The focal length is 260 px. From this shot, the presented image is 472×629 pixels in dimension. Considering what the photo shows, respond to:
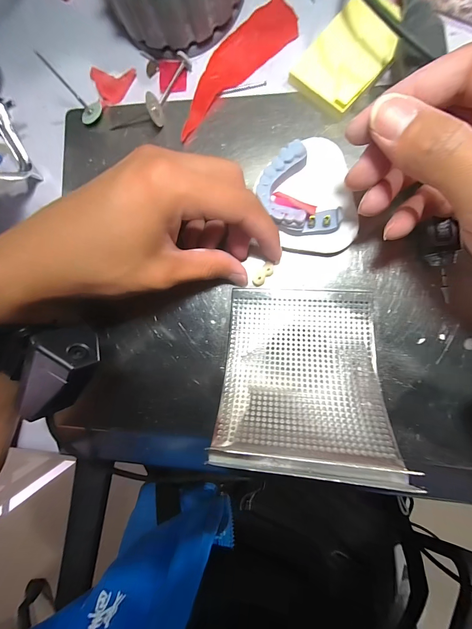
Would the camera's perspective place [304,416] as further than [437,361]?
No

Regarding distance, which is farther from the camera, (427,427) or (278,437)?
(427,427)

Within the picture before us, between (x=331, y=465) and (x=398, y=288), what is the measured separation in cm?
12.7

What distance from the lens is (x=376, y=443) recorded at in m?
0.141

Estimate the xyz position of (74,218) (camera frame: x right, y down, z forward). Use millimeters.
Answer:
(-78, -46, 128)

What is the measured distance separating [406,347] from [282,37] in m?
0.249

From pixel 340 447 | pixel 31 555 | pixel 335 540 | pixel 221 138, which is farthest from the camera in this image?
pixel 31 555

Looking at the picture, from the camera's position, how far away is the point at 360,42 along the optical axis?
0.599ft

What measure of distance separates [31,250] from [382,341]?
0.218 meters

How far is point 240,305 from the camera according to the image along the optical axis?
0.642 ft

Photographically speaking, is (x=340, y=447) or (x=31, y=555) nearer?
(x=340, y=447)

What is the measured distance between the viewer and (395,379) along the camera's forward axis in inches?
7.31

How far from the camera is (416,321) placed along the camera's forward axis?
18.4 centimetres

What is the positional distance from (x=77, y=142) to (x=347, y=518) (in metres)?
0.527

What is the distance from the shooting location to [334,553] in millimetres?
337

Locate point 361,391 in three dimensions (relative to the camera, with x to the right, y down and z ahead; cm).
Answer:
(7.7, 4.8, 16.3)

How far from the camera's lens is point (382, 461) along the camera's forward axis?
0.437 feet

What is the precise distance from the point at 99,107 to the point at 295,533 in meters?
0.509

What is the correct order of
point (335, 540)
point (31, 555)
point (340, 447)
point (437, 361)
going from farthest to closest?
1. point (31, 555)
2. point (335, 540)
3. point (437, 361)
4. point (340, 447)

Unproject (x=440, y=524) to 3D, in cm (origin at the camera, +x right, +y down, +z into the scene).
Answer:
(77.4, 79.4, 99.7)

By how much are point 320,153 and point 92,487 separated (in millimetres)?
510

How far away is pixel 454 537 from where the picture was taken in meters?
0.963

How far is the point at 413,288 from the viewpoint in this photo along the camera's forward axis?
0.185 metres
